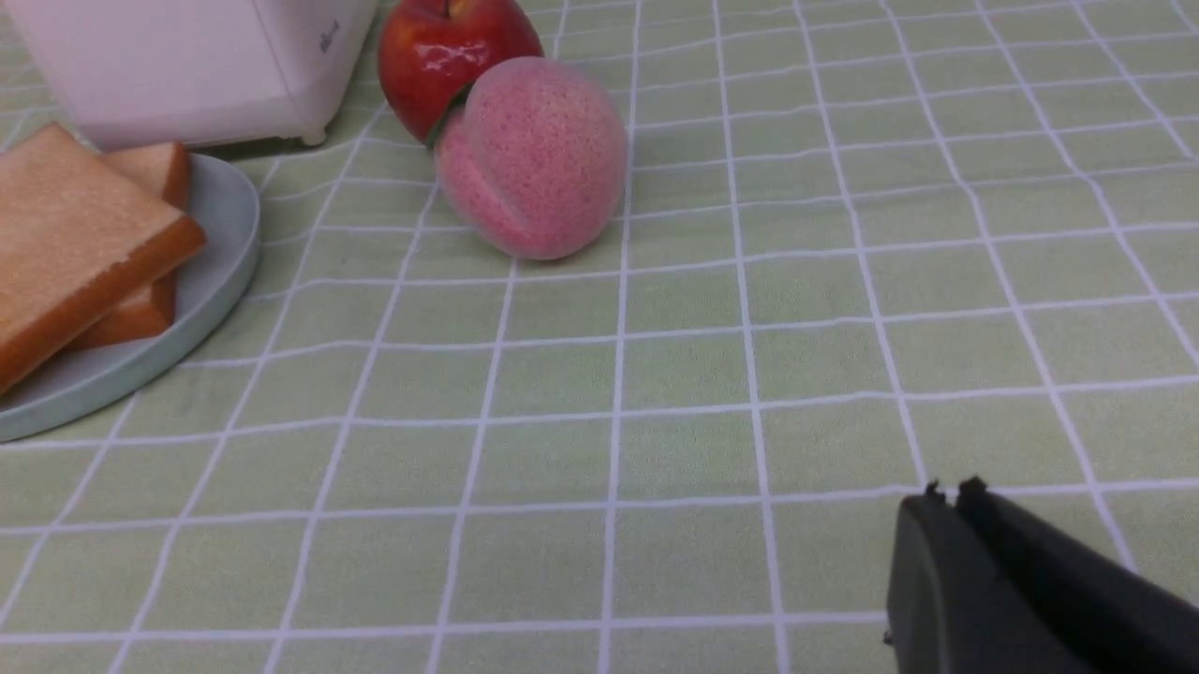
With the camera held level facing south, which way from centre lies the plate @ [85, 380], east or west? east
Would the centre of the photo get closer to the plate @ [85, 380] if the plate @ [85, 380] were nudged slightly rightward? yes
